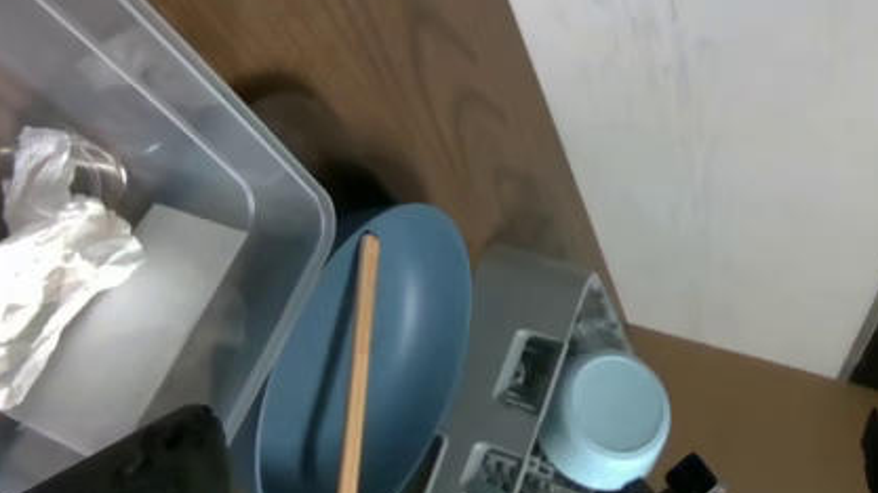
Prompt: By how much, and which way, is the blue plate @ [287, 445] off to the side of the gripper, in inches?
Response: Left by 6.0 inches.

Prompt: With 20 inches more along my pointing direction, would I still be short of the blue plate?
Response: No.

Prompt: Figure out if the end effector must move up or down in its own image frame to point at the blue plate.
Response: Down.

